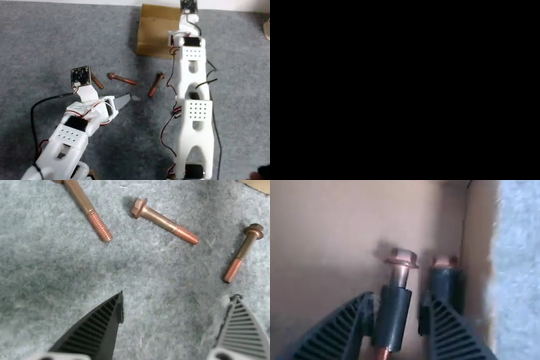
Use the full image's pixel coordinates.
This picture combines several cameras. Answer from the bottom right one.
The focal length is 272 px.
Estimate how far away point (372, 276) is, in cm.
17.8
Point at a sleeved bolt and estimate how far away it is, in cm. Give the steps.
Pixel: (391, 318)
Edge pixels: (377, 313), (406, 318)
Span in pixels = √((406 − 377)² + (318 − 313)²) = 29 px
Actual span ≈ 1.7 cm
Distance from the camera = focal length × actual span / span in pixels = 272 × 1.7 / 29 = 15.9 cm
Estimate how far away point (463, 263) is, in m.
0.170
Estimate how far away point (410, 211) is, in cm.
19.4
